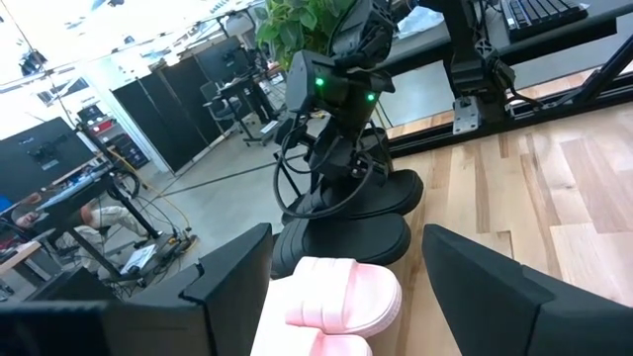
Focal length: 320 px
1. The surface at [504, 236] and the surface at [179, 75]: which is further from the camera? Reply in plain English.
In this photo, of the surface at [504, 236] and the surface at [179, 75], the more distant one is the surface at [179, 75].
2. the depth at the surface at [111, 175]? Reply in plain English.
The surface at [111, 175] has a depth from the camera of 8.8 feet.
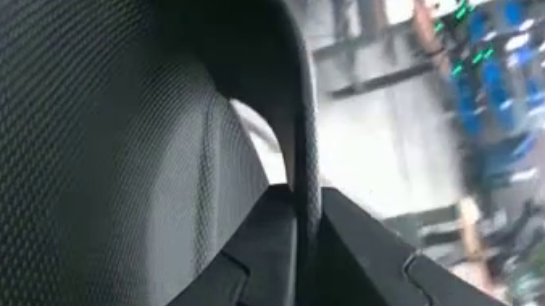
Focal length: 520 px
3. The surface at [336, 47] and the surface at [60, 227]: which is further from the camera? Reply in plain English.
In this photo, of the surface at [336, 47] and the surface at [60, 227], the more distant one is the surface at [336, 47].
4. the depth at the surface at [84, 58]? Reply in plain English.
The surface at [84, 58] has a depth from the camera of 0.4 feet.
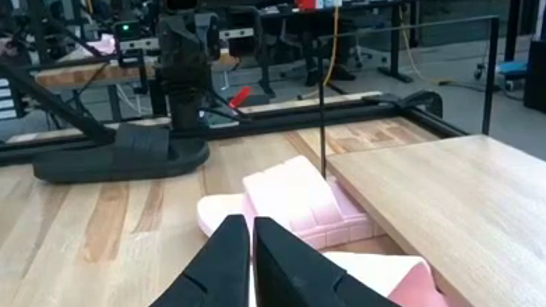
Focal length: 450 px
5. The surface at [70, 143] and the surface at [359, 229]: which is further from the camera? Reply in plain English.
In this photo, of the surface at [70, 143] and the surface at [359, 229], the more distant one is the surface at [70, 143].
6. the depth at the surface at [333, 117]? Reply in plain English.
The surface at [333, 117] has a depth from the camera of 2.6 feet.
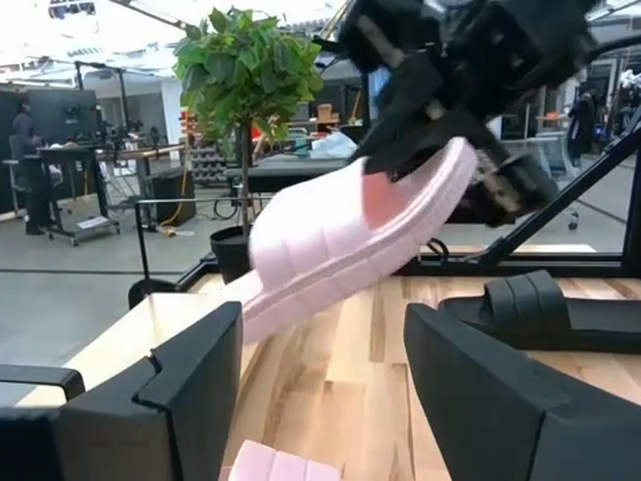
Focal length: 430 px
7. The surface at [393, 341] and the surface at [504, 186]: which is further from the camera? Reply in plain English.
In this photo, of the surface at [393, 341] and the surface at [504, 186], the more distant one is the surface at [393, 341].
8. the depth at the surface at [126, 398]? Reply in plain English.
The surface at [126, 398] has a depth from the camera of 0.2 feet.
